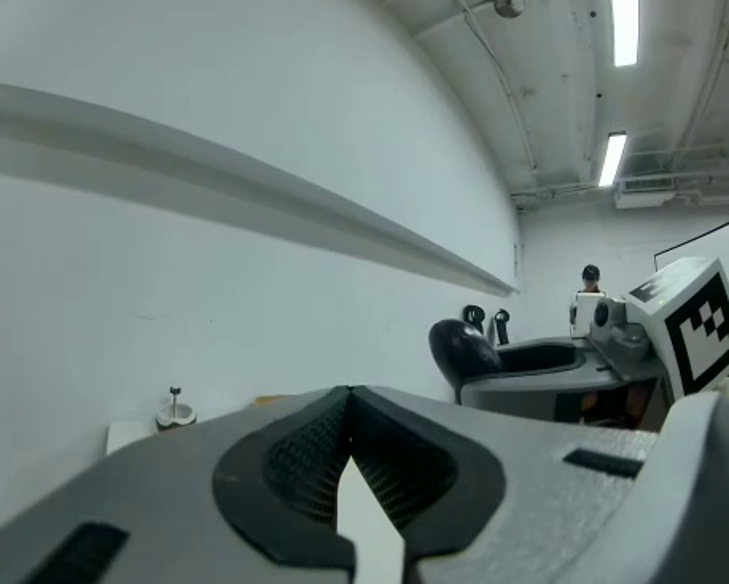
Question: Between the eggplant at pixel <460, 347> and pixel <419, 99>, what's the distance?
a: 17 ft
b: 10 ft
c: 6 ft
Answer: c

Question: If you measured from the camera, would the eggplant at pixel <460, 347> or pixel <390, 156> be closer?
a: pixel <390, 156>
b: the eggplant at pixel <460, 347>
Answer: b

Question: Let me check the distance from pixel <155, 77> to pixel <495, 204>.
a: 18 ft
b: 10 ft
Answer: b

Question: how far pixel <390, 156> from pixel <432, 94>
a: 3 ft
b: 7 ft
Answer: a

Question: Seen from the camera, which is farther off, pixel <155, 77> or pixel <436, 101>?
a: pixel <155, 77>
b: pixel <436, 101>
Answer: b

